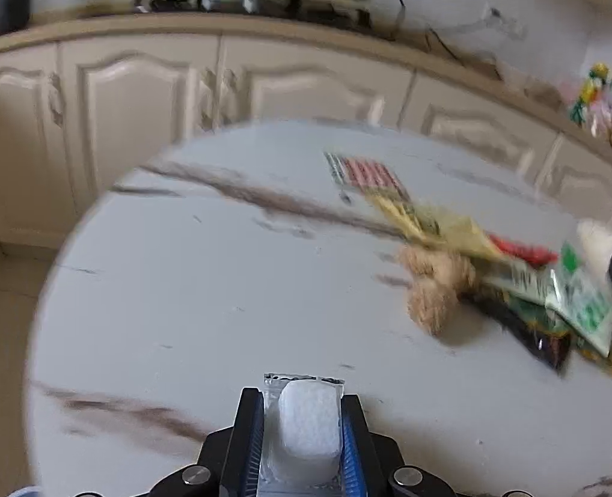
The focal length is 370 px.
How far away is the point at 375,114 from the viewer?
2.552 feet

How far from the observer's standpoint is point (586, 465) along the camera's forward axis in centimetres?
17.1

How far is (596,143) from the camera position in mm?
742

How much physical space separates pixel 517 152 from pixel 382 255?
71.9cm

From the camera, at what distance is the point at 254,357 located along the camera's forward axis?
7.72 inches

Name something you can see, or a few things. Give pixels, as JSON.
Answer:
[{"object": "clear packet", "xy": [305, 432]}]

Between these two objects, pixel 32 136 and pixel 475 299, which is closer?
pixel 475 299

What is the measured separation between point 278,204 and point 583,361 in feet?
0.950

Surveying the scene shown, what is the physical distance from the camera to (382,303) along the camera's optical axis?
0.247 metres

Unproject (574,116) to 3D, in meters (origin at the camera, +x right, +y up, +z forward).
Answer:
(0.791, 0.427, 0.886)

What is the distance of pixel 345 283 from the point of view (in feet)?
0.840

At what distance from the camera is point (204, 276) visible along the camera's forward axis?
0.773 ft

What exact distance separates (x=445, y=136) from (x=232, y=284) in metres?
0.721

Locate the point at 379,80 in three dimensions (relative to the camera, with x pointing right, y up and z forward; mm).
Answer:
(150, 353, 730)

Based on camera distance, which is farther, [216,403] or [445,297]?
[445,297]

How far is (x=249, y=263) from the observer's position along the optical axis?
0.252 meters

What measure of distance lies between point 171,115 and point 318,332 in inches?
28.76

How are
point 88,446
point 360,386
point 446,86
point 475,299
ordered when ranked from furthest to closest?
point 446,86 > point 475,299 > point 360,386 > point 88,446
